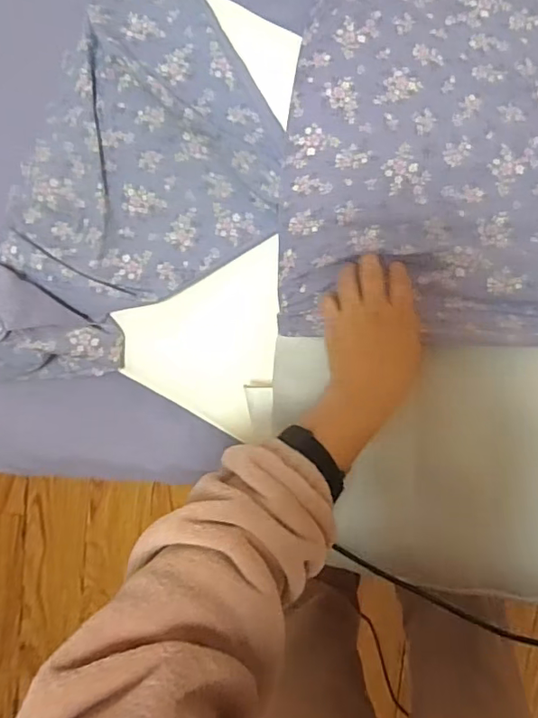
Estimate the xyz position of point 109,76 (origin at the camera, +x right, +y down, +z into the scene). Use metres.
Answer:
(-0.168, -0.306, 0.573)

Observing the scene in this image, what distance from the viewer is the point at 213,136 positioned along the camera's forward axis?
536 mm

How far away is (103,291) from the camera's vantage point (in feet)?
1.956

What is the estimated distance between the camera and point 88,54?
0.583 metres

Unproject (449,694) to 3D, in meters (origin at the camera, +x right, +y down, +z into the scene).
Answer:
(0.212, 0.385, 0.631)

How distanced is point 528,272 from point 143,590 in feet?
1.253

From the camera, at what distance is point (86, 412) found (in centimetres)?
74.6

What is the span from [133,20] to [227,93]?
13.1 centimetres

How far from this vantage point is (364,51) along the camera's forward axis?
0.491 meters

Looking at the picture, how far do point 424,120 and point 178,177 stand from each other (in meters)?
0.269

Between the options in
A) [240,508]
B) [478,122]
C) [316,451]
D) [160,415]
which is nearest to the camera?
[240,508]

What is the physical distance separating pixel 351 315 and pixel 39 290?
0.343 meters

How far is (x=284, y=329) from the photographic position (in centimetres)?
53.0

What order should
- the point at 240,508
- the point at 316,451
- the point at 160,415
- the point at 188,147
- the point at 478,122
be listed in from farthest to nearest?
the point at 160,415
the point at 188,147
the point at 478,122
the point at 316,451
the point at 240,508

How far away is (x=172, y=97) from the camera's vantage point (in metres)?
0.546

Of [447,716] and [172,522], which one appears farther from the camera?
[447,716]

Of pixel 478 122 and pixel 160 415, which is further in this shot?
pixel 160 415

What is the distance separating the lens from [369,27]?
49.5 cm

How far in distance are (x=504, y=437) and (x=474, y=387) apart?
54 mm

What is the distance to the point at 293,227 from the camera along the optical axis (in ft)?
1.651

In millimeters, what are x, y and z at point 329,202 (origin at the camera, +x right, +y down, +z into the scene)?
(58, -150, 489)

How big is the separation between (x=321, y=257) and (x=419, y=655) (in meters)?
0.528
